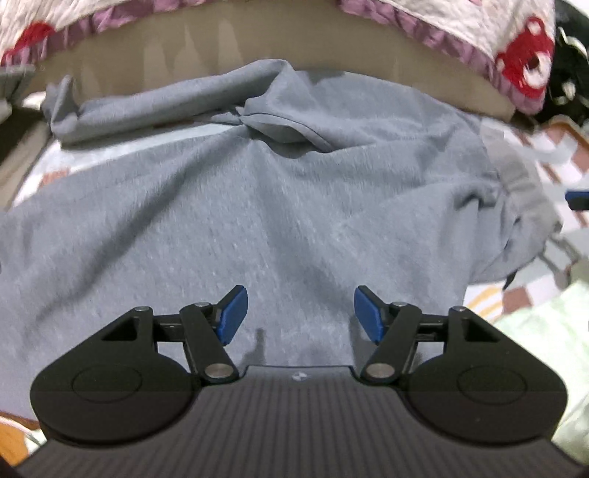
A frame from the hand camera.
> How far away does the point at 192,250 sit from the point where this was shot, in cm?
25.0cm
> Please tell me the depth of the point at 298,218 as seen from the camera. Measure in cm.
26.4cm
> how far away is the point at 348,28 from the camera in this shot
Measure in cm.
38.8cm
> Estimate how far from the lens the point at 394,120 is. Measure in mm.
392mm
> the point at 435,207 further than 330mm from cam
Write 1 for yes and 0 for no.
0
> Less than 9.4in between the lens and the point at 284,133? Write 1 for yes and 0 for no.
0
